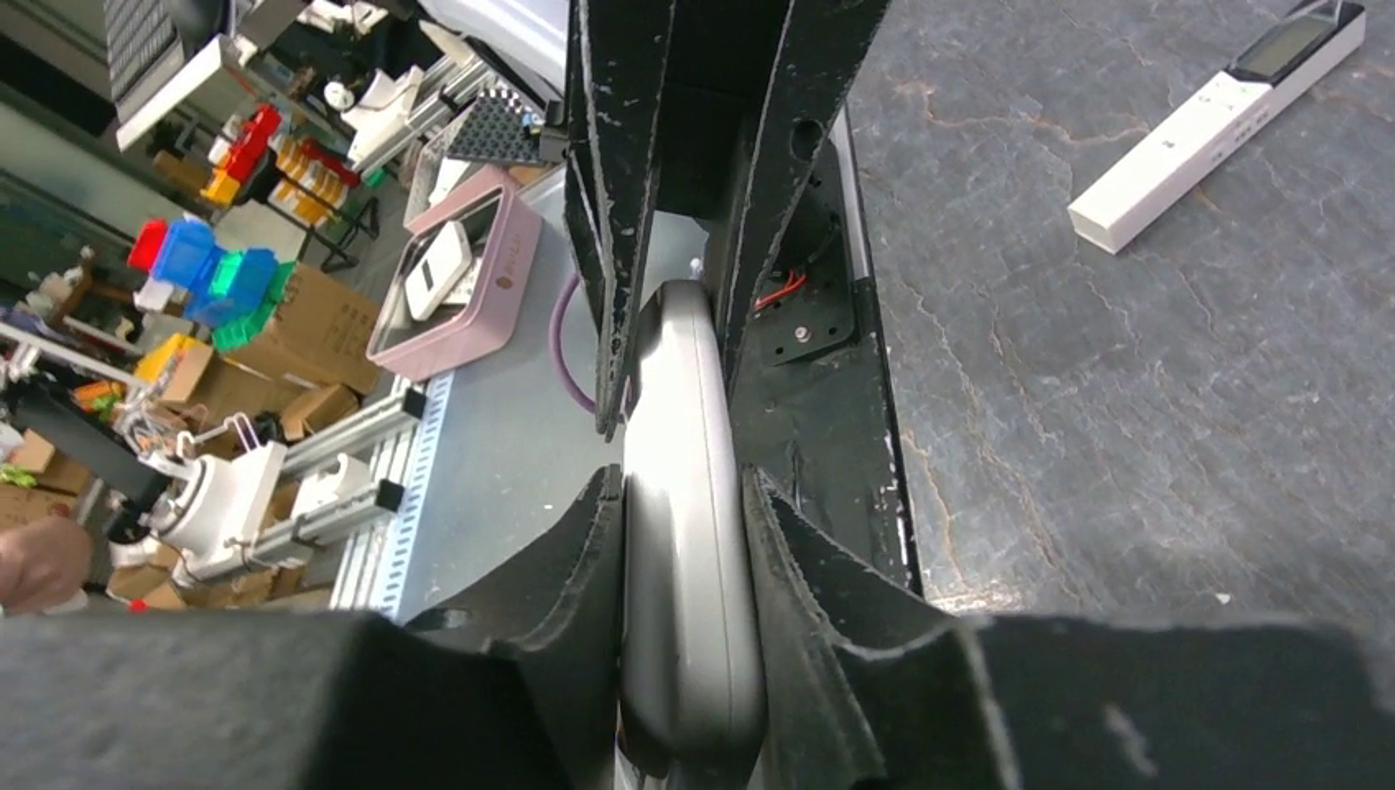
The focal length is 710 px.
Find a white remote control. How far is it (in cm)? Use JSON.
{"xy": [1305, 45], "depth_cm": 34.8}
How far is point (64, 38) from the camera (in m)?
4.15
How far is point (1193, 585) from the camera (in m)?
0.30
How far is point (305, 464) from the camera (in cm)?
87.0
